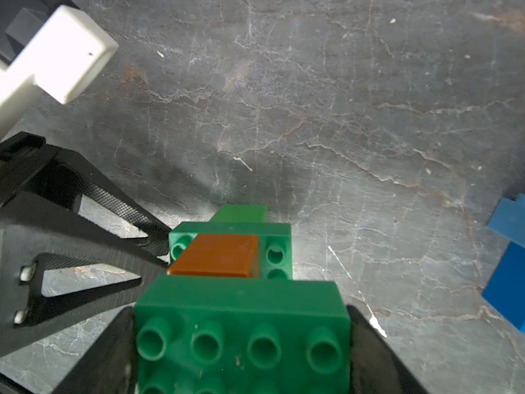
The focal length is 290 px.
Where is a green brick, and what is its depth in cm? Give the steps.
Pixel: (243, 344)
Edges: (136, 345), (349, 345)
Apparent span = 349 - 136 = 213 px
Actual span ≈ 6.0 cm
Depth = focal length × actual span / apparent span = 290 × 6.0 / 213 = 8.2 cm
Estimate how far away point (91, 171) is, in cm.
16.7
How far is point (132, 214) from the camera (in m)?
0.169
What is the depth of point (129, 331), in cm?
8.4
